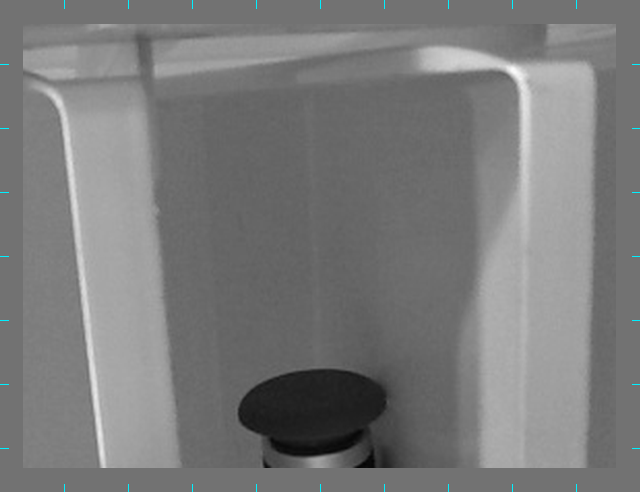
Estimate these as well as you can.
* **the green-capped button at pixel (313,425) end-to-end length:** 0.037 metres.
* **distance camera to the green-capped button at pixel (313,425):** 0.202 metres.
